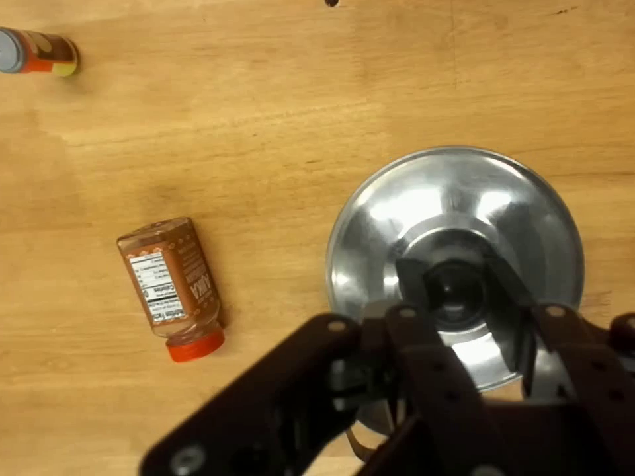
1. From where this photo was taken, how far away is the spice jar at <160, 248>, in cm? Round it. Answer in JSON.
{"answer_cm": 35}
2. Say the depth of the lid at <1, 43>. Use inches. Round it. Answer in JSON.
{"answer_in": 12}
